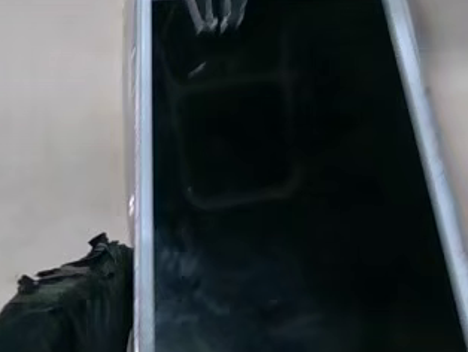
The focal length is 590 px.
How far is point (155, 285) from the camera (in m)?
0.095
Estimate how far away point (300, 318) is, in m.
0.095
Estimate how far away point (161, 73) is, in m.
0.109
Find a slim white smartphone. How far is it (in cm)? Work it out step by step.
Location: (300, 258)
Edges: (133, 229), (449, 186)
Apparent size = sqrt((449 - 133)^2 + (229 - 186)^2) = 319 px
True size: about 5.6 cm
Depth = focal length * true size / apparent size = 590 * 5.6 / 319 = 10.4 cm
